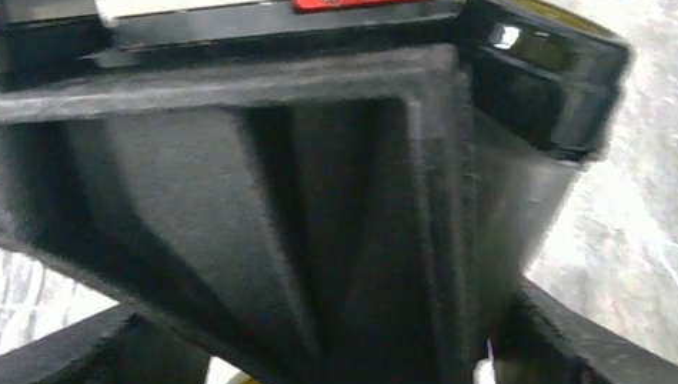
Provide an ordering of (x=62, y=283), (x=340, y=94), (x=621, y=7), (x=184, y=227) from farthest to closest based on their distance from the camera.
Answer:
(x=62, y=283) → (x=621, y=7) → (x=184, y=227) → (x=340, y=94)

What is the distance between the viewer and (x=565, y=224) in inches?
9.69

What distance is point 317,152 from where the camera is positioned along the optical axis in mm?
79

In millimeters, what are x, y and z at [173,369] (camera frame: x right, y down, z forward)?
(-30, 33, 115)

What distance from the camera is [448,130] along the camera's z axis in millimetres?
65

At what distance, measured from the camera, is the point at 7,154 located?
0.264 feet

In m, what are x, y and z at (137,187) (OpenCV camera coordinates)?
(-0.026, -0.001, 0.083)

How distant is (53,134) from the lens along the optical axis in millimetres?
82

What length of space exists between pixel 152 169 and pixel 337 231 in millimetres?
25

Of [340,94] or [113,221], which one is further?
[113,221]

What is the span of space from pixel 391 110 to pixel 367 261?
0.073 feet

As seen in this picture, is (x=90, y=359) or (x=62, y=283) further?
(x=62, y=283)

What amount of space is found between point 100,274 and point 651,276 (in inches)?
8.07

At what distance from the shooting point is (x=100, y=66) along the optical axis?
7.7 centimetres

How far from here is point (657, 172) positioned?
231 mm

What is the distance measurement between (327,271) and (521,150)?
32 millimetres

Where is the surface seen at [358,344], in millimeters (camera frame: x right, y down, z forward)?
(3, 23, 91)

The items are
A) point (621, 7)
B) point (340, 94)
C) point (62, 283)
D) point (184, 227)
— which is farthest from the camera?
point (62, 283)

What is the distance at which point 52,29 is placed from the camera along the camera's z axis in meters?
0.07

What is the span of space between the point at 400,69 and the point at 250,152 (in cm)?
2.2

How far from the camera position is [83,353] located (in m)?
0.09

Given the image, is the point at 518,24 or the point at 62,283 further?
the point at 62,283

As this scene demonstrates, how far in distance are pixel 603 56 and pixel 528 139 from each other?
0.58 inches
